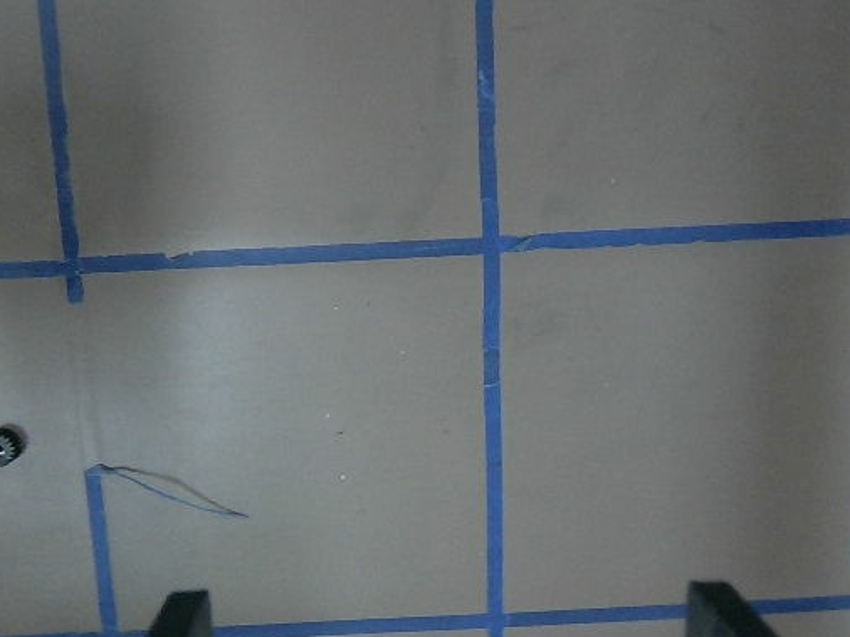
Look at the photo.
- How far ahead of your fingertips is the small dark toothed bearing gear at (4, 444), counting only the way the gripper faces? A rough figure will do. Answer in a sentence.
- The gripper's remaining advance to be level with the small dark toothed bearing gear at (4, 444) is 30 cm.
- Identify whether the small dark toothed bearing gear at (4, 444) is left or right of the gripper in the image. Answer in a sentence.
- To reach the small dark toothed bearing gear at (4, 444), the hand has to go left.
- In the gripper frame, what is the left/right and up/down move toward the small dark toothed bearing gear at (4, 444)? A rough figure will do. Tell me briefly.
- Go 24 cm to the left and 5 cm down.
